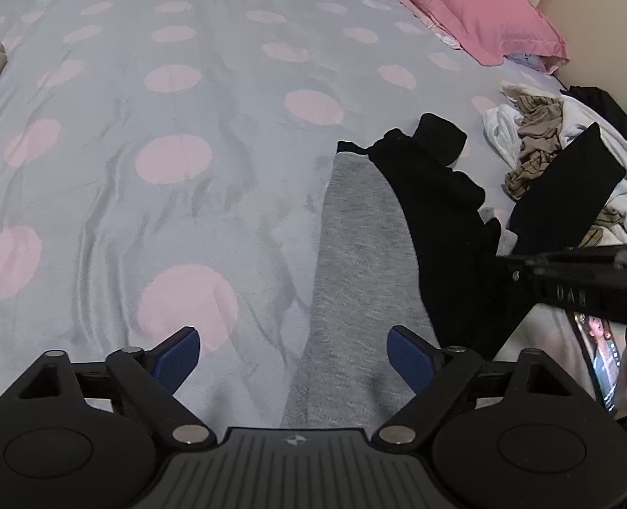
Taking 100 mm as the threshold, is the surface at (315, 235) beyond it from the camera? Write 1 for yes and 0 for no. 1
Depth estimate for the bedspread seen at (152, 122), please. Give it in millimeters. 320
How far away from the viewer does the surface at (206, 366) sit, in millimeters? 214
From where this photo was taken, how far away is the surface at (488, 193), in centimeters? 37.9
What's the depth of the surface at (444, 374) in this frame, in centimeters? 8.5
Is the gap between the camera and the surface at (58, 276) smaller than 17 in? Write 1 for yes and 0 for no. 1
